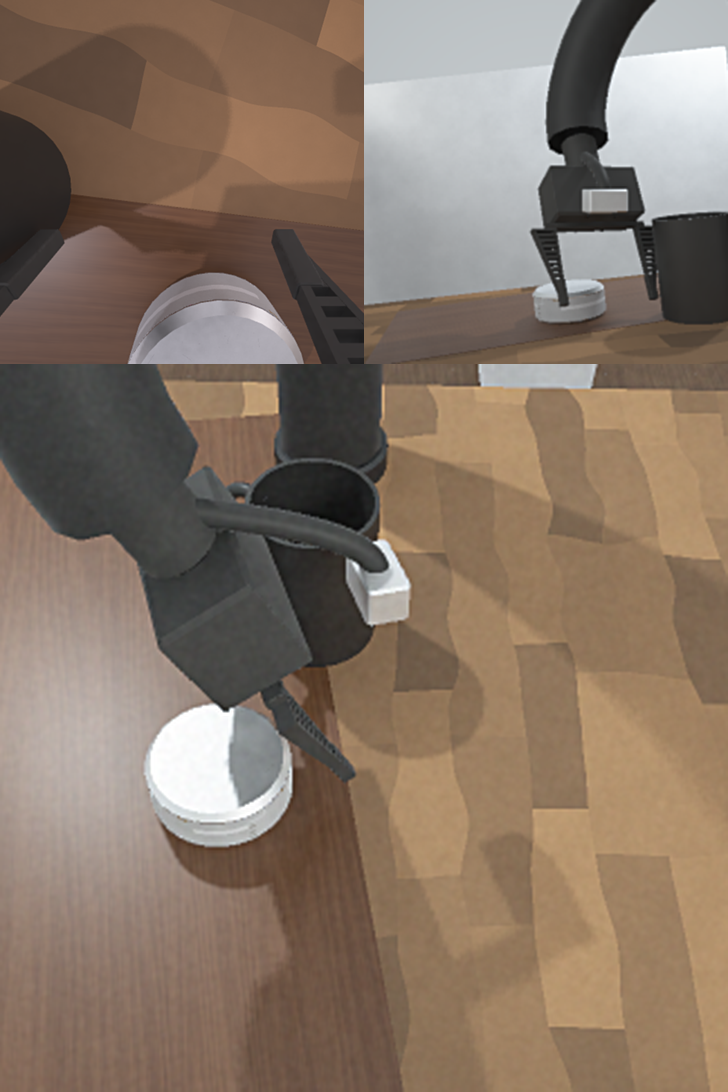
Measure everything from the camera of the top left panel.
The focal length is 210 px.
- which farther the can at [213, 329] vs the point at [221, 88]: point at [221, 88]
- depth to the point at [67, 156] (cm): 12.2
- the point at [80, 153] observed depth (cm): 12.2
